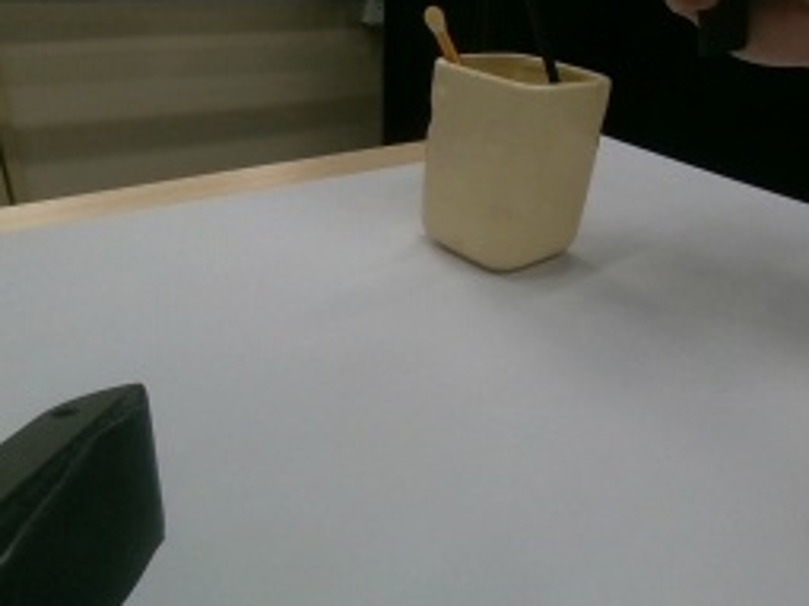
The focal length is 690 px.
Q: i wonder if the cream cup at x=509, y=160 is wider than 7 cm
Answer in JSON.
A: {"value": true}
